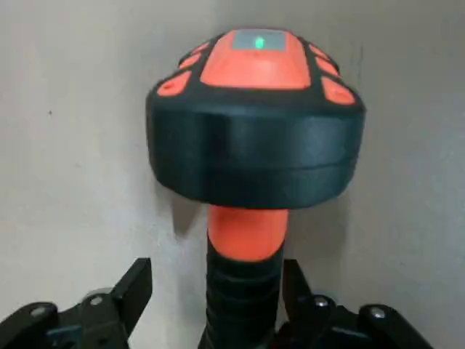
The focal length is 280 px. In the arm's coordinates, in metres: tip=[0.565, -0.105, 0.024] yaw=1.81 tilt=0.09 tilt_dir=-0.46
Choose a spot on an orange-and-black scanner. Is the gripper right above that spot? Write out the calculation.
Orange-and-black scanner: pixel (256, 119)
Spot straight below the gripper: (218, 269)
Error right in the image ≈ 0.019 m
Error up in the image ≈ 0.081 m
Image right, in the arm's axes = (cos(yaw), sin(yaw)) = (cos(1.81), sin(1.81)) = (-0.237, 0.972)
Image up, in the arm's axes = (-sin(yaw), cos(yaw)) = (-0.972, -0.237)
Move = error right × image right + error up × image up = 0.019 × (-0.237, 0.972) + 0.081 × (-0.972, -0.237) = (-0.083, -0.001) m
Goal = tip + move = (0.565, -0.105) + (-0.083, -0.001) = (0.482, -0.106) m
Distance to move = √((-0.083)² + (-0.001)²) = 0.083 m
Lined up (within 0.02 m)? 0.083 ≥ 0.02, so no
